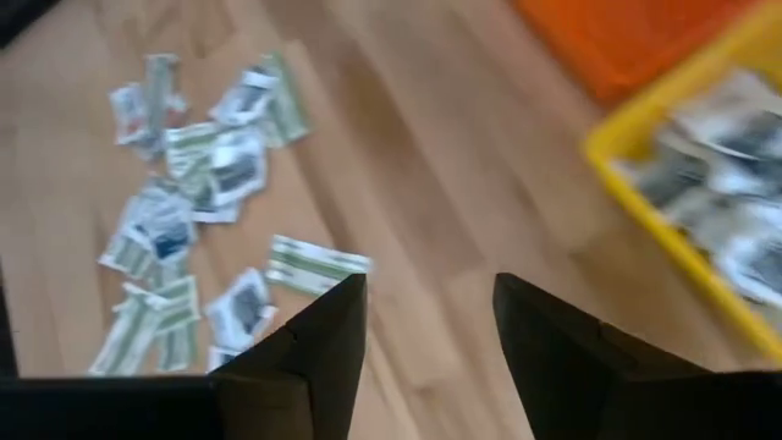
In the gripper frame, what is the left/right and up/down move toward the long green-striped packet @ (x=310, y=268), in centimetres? left: 7.2 centimetres, then down: 7.5 centimetres
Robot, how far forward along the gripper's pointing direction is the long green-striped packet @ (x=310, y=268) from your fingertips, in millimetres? 155 millimetres
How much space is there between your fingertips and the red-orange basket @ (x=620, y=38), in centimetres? 22.6 centimetres
